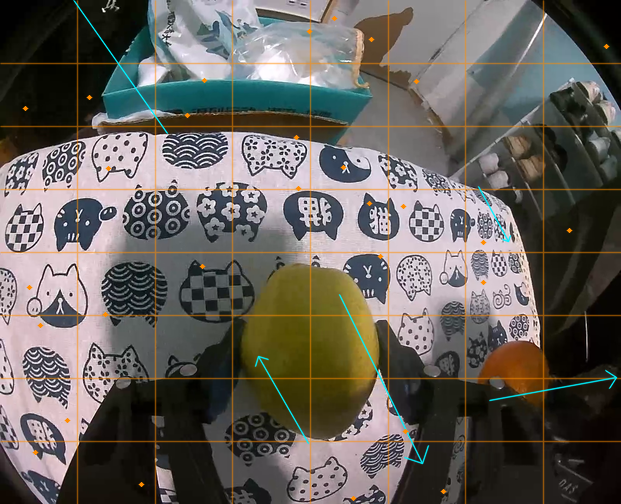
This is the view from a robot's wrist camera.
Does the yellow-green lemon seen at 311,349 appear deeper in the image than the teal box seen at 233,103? no
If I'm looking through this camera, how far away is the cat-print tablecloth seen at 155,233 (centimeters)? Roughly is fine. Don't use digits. eleven centimetres
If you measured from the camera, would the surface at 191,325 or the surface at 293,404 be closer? the surface at 293,404
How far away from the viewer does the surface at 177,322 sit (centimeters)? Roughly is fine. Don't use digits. eleven centimetres
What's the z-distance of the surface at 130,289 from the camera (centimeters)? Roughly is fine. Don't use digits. ten centimetres
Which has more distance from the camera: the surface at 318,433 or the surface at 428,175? the surface at 428,175
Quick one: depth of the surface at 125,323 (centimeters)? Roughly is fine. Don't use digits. ten centimetres
